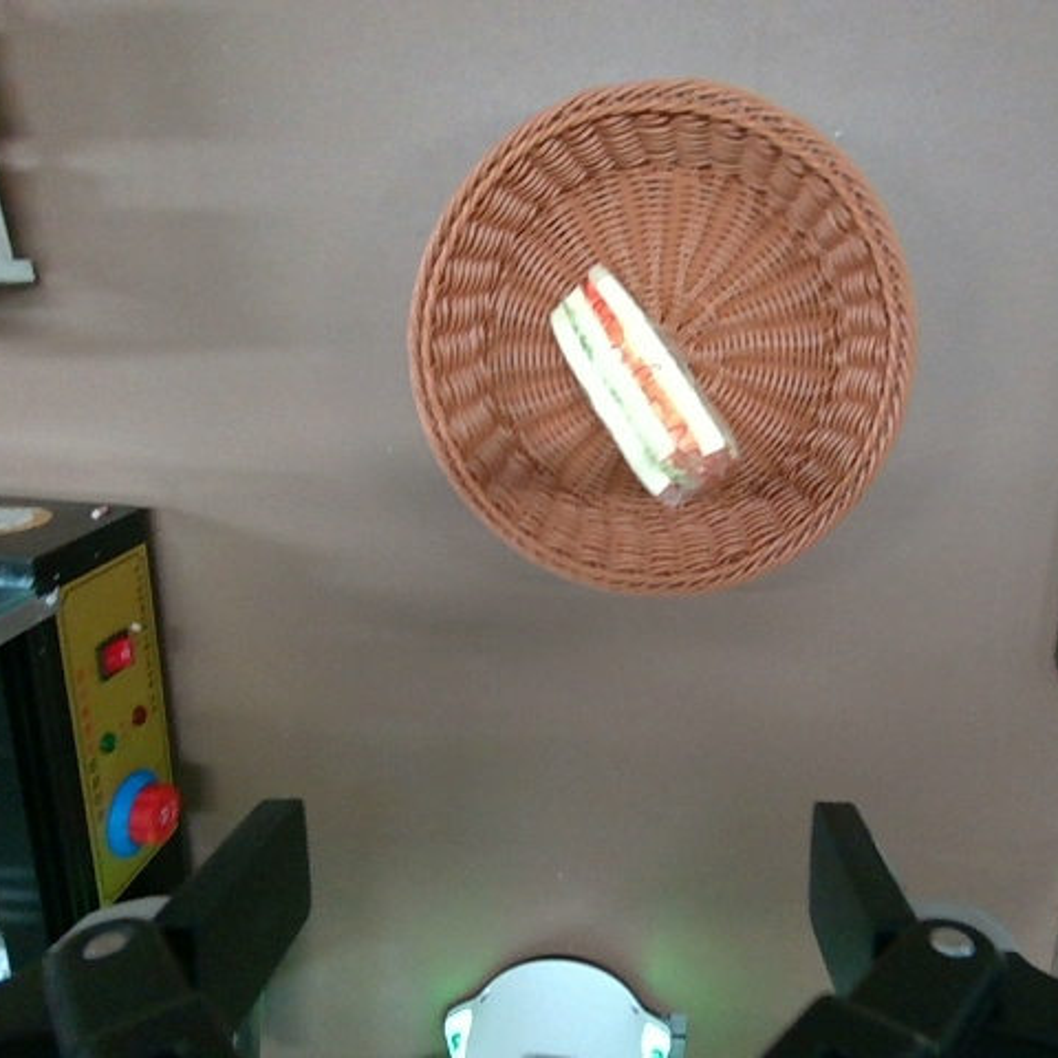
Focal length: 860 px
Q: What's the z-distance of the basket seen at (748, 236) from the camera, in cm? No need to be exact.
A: 51 centimetres
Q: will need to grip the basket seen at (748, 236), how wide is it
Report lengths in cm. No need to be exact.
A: 29 centimetres
